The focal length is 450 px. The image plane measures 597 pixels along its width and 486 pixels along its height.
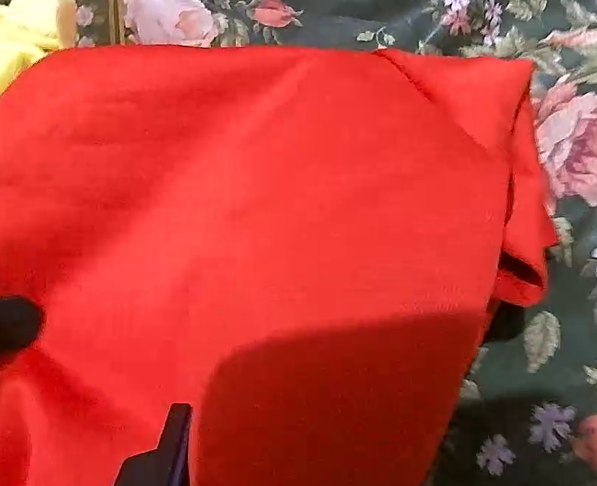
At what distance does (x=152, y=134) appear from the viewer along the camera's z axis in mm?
154

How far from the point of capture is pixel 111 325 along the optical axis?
0.424 ft

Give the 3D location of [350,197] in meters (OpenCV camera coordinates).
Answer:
(0.015, -0.013, 0.126)

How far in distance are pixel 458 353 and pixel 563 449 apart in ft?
0.163

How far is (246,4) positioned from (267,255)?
5.97 inches

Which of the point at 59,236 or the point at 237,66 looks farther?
the point at 237,66

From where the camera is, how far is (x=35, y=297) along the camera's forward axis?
5.40 inches

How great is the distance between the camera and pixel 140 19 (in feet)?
0.657

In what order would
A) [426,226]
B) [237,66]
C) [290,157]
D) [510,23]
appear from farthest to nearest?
[510,23]
[237,66]
[290,157]
[426,226]

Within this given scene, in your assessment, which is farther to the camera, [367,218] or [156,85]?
[156,85]

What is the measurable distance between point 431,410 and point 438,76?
0.119 meters

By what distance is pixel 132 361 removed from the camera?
122 millimetres

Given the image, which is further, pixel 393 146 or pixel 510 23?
pixel 510 23

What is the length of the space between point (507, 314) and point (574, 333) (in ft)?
0.087

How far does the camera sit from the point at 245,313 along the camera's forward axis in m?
0.111

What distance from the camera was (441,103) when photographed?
15.0cm

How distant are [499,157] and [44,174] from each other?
0.517ft

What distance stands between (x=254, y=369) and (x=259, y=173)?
0.217ft

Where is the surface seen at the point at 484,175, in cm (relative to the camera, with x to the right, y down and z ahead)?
(5.7, -2.2, 13.0)

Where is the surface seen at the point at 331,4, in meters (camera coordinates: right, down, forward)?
(0.019, -0.119, 0.203)

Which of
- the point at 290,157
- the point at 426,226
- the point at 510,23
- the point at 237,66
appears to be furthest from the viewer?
the point at 510,23

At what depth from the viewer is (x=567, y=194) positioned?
14.2 centimetres

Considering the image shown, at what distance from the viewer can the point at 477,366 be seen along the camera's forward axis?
0.466ft
